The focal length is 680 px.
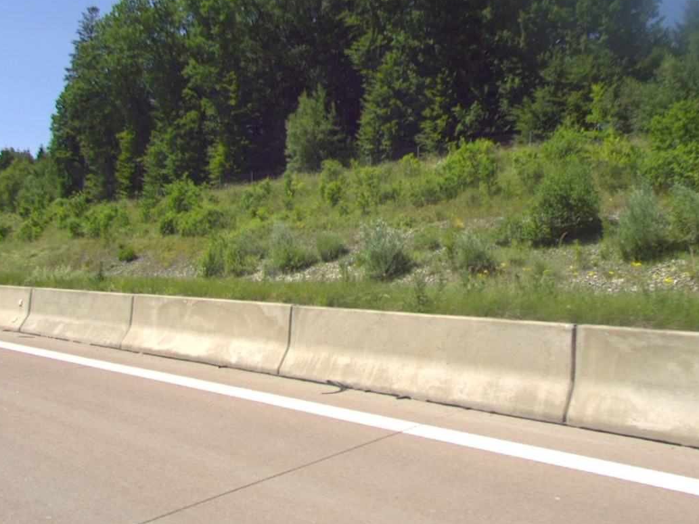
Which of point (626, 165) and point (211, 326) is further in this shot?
point (626, 165)

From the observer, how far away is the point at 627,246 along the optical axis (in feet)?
99.0

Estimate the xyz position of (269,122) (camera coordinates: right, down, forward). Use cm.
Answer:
(-932, -1583, 7801)

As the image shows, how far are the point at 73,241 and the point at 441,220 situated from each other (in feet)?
144

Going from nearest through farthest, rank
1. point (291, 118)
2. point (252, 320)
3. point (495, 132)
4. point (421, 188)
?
point (252, 320) < point (421, 188) < point (495, 132) < point (291, 118)

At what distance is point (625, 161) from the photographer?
125 ft

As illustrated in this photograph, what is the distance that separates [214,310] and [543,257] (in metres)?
26.9

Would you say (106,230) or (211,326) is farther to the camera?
(106,230)

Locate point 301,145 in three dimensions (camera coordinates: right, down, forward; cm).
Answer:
(-486, -1153, 6808)

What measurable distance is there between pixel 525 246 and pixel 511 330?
29.9 metres

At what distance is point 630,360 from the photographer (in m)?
5.49

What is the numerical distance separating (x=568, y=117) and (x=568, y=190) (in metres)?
22.4

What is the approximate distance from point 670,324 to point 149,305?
7.16 m

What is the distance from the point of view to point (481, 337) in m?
6.40

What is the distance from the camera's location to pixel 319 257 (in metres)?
41.8

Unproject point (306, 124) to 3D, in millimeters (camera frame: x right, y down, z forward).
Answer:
(-4407, -13725, 68872)

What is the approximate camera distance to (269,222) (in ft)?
171

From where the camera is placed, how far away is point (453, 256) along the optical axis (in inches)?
1353

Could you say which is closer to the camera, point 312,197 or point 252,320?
point 252,320

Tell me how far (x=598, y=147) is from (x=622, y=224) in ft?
32.9

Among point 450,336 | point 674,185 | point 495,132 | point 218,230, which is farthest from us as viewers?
point 495,132

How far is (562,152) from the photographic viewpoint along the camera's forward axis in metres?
44.5

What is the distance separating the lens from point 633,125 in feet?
168
